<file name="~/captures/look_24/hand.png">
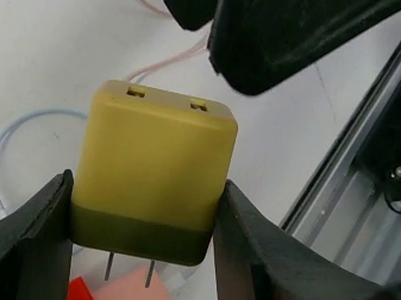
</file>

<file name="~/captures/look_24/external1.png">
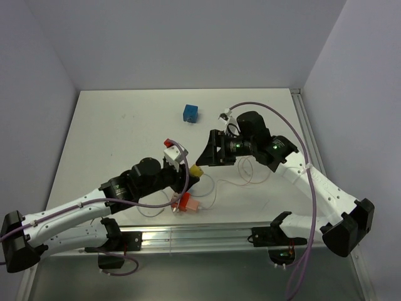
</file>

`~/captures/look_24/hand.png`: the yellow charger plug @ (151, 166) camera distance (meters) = 0.123
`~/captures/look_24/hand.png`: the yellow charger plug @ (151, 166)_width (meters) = 0.039
